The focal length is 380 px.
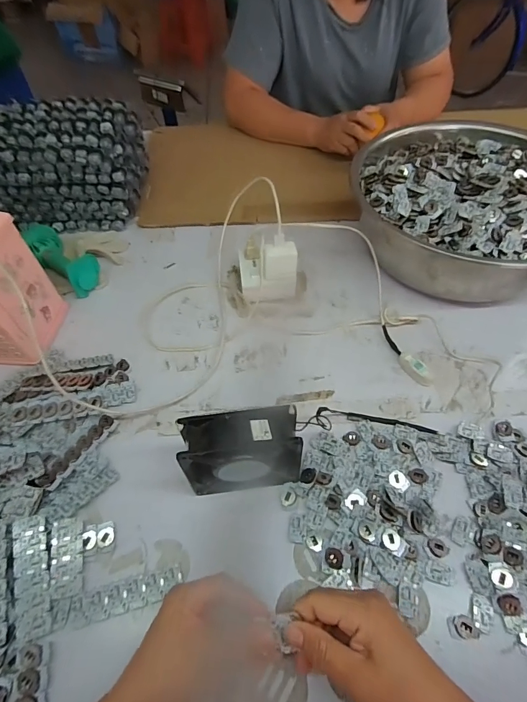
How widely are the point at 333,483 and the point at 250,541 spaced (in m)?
0.112

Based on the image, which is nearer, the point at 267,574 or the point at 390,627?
the point at 390,627

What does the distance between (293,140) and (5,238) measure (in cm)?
65.7

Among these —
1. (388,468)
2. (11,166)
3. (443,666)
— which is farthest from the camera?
(11,166)

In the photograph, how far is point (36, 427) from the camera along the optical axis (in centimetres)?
49.1

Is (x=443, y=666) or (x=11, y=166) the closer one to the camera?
(x=443, y=666)

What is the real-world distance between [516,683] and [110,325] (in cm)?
63.5

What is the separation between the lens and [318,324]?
593mm

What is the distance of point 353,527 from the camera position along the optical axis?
40.5 centimetres

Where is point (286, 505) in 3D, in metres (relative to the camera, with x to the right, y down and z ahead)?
(0.025, 0.174, 0.429)

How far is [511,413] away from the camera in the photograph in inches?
19.66

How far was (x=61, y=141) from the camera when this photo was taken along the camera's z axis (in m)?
0.646

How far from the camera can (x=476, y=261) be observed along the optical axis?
0.508m

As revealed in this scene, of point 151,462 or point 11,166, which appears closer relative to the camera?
point 151,462

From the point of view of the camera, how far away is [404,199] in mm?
549

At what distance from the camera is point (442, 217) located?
1.739 ft

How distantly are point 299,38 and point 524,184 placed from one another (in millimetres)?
652

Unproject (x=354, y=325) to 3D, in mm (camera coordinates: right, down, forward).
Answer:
(140, -39, 586)

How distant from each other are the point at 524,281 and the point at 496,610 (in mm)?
427

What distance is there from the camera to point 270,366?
1.818ft

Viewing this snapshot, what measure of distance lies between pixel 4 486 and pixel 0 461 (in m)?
0.029

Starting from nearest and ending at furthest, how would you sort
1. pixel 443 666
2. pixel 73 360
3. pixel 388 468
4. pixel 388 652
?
pixel 388 652, pixel 443 666, pixel 388 468, pixel 73 360

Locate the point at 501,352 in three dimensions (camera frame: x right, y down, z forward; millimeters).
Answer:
(346, 2, 555)
